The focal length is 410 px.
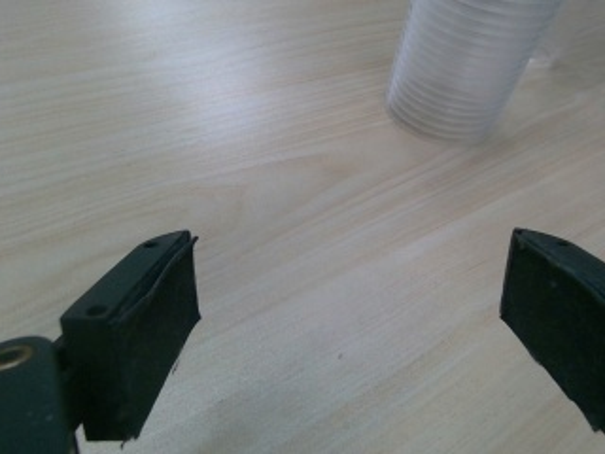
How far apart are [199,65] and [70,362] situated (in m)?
0.236

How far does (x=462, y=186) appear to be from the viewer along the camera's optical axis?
220mm

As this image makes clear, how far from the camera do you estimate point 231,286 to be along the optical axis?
0.553 ft

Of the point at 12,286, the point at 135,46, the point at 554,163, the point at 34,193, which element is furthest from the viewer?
the point at 135,46

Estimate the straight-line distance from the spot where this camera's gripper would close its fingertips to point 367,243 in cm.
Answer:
7.9

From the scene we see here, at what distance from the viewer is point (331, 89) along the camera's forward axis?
26.2cm

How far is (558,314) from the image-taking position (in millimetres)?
79

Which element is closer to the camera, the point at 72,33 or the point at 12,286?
the point at 12,286

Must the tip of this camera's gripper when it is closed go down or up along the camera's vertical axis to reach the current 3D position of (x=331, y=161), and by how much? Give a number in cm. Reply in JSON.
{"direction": "up", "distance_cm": 4.3}

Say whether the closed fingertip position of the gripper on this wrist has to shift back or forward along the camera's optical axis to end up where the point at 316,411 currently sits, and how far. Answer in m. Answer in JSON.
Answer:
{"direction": "forward", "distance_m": 0.029}

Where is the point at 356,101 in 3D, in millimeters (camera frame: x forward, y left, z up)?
(257, -34, 79)

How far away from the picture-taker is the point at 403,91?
0.233m

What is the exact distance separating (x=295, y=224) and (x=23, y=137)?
0.478 feet

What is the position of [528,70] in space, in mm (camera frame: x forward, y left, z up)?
(306, -172, 119)

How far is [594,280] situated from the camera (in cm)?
7.2

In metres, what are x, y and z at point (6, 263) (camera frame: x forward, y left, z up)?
(0.165, 0.118, -0.015)

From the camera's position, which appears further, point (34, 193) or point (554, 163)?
point (554, 163)

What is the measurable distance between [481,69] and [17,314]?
0.230 meters

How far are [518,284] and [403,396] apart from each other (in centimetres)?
7.5

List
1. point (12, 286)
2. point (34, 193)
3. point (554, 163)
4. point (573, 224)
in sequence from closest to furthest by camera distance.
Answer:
point (12, 286), point (34, 193), point (573, 224), point (554, 163)

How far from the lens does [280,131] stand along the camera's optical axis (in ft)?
0.760

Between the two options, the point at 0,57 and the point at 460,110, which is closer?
the point at 460,110

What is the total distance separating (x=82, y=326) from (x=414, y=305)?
136 mm

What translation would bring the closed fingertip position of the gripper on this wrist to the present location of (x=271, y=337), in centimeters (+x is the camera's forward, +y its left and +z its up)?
(4.4, 2.4, -3.5)

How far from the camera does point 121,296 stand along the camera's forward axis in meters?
0.071

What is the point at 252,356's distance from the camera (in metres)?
0.152

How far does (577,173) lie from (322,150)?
152 millimetres
